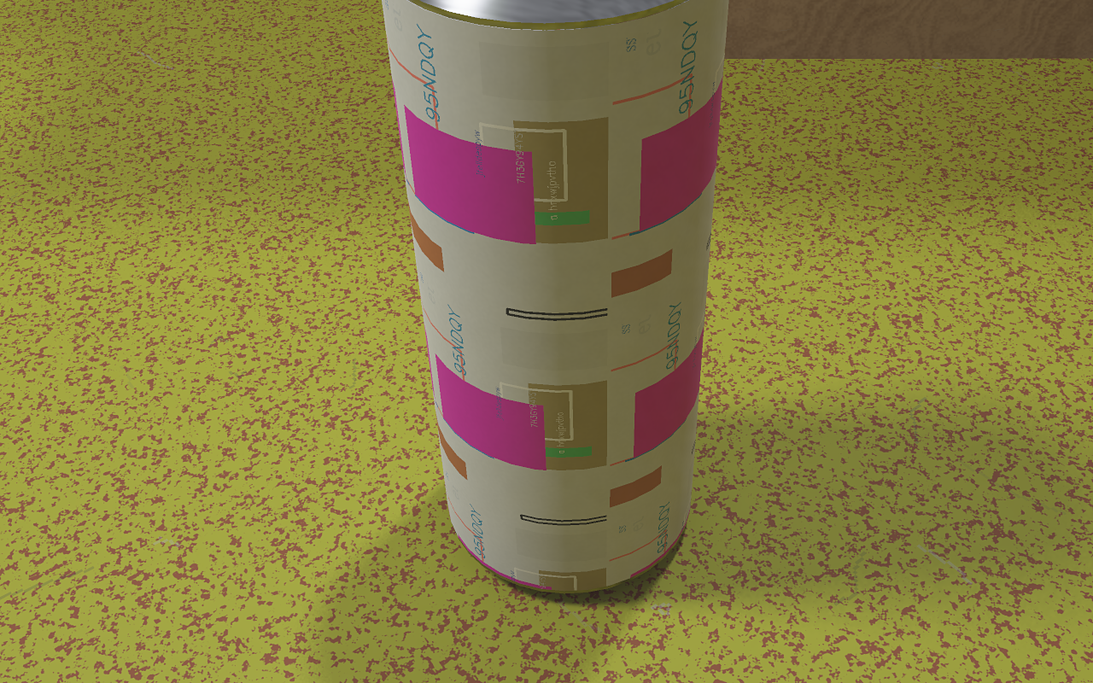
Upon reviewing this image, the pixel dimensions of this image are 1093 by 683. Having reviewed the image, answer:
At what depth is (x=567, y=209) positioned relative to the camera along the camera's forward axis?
0.181 metres

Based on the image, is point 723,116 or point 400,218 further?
point 723,116

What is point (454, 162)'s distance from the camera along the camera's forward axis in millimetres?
182

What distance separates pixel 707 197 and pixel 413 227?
50 mm

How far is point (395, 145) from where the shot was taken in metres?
0.378

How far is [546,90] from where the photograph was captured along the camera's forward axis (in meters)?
0.167

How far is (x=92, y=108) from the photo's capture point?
401mm

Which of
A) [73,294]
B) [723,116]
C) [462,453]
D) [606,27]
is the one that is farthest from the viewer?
[723,116]

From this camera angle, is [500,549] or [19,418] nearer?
[500,549]

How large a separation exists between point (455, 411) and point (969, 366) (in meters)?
0.141

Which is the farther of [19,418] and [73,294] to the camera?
[73,294]

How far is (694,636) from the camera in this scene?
0.241 metres

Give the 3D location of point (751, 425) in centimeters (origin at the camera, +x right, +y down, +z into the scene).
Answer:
(4.8, 2.0, 28.4)

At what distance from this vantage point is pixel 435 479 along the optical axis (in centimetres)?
27.5

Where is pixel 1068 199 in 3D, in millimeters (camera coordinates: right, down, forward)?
(150, -41, 347)

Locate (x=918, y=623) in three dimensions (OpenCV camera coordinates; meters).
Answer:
(0.075, 0.057, 0.242)

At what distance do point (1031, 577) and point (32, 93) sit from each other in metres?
0.344

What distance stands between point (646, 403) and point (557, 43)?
75 millimetres

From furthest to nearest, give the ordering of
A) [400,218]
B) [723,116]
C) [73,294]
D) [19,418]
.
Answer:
[723,116]
[400,218]
[73,294]
[19,418]

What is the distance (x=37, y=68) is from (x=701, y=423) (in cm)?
27.9

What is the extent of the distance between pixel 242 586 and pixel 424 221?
101 millimetres

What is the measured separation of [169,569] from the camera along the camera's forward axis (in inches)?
10.15

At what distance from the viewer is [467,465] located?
232 mm
